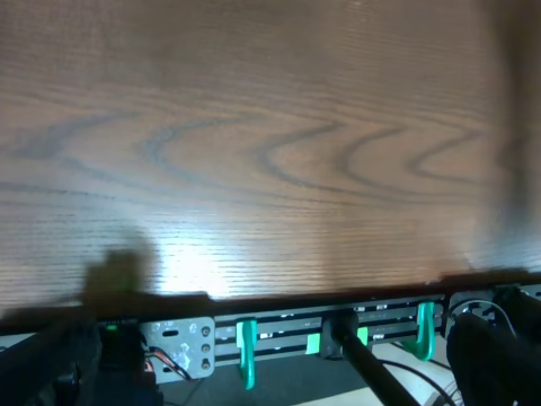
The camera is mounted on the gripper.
(1) Could you estimate how far pixel (x=396, y=79) is from the camera (cm)? Format: JSON
Solution: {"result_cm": 41.7}
(2) Let me know whether pixel (x=3, y=25) is farther from the camera than 73 cm. Format: JSON
Solution: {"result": false}
(3) In this picture, how far from the camera is pixel (x=170, y=90) (cm)? Format: JSON
Solution: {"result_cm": 35.4}
